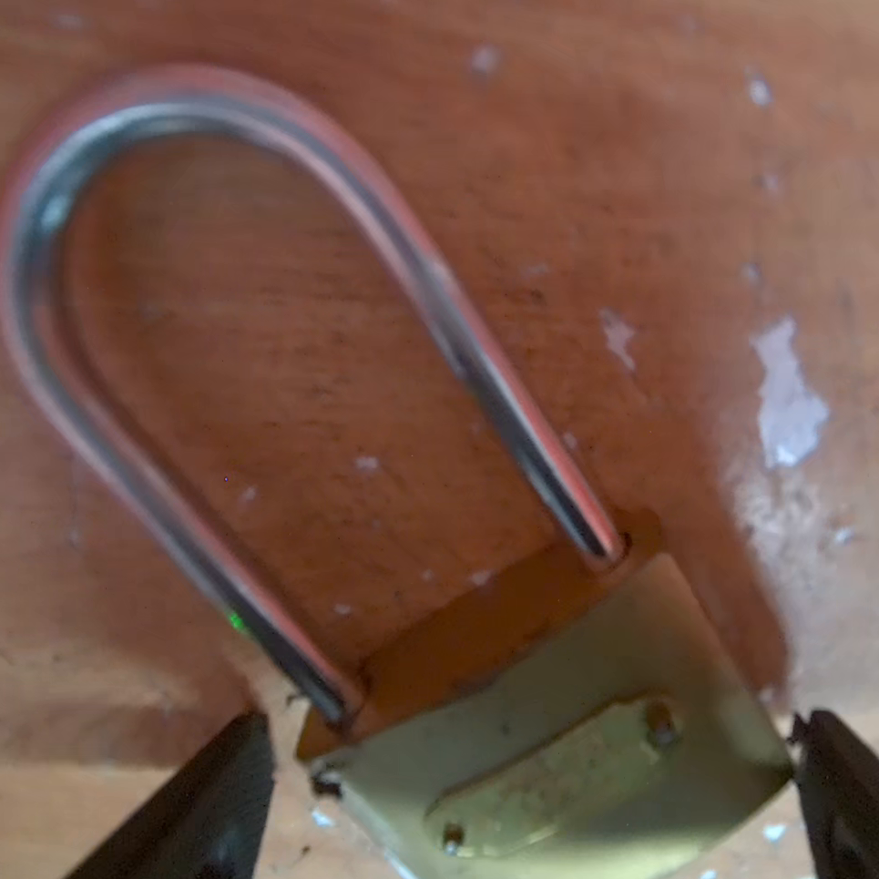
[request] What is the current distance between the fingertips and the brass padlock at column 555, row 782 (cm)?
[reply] 1.7 centimetres
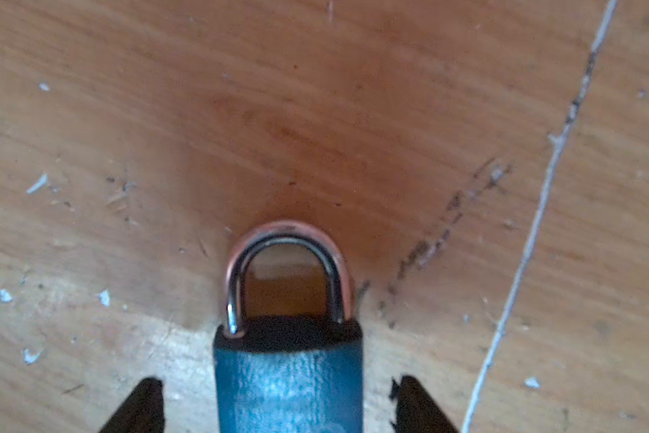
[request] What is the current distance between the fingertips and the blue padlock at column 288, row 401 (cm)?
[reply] 0.6 centimetres
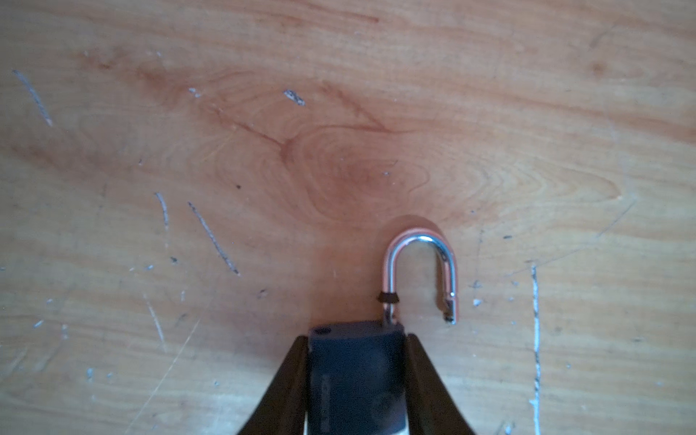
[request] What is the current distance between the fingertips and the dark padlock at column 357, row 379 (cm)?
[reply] 0.9 centimetres
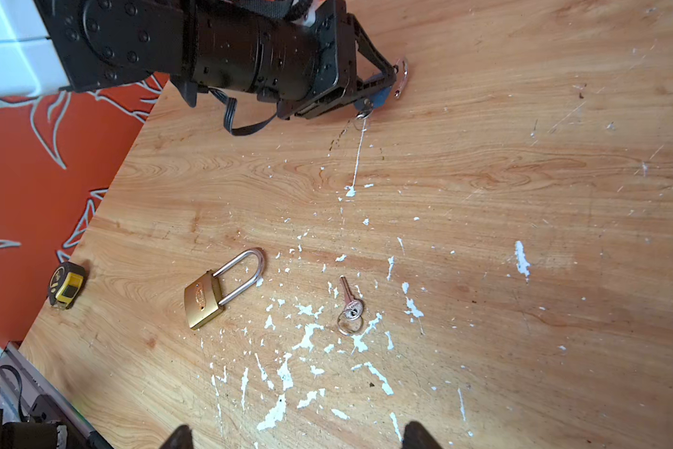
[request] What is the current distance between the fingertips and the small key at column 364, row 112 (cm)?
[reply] 34.2 centimetres
